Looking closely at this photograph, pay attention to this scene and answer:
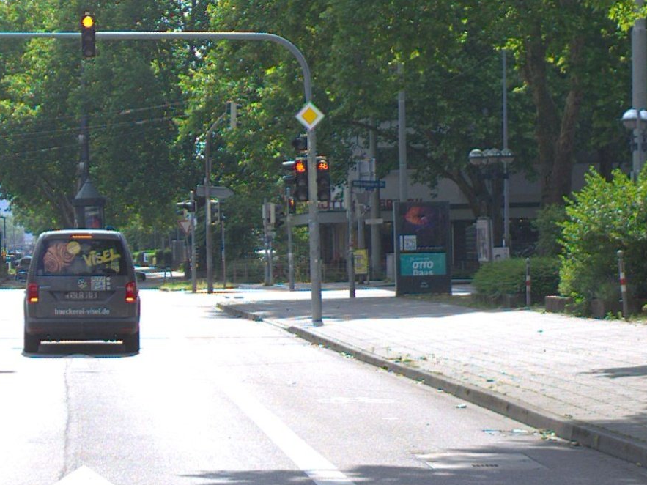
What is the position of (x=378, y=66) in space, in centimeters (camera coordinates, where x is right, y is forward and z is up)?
(134, 6190, 430)

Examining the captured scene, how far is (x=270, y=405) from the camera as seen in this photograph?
2495cm

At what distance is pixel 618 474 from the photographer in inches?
685

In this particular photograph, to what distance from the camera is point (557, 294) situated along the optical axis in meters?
50.8

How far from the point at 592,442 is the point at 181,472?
170 inches

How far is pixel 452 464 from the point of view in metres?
18.4

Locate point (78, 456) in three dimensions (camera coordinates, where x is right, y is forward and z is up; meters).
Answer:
(-1.81, 18.53, -1.58)

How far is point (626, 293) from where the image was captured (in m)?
42.6

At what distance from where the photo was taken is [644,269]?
4083 cm

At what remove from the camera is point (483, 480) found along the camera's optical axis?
669 inches

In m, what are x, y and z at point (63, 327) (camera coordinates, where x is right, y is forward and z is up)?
(-3.83, 36.85, -1.25)

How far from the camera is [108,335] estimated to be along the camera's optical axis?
122 feet

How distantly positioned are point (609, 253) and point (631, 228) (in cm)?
97

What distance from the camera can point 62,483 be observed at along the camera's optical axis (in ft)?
53.5

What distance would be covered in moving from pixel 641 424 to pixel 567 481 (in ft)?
11.8

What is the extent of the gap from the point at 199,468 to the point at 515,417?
6.62m

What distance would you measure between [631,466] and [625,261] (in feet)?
83.1
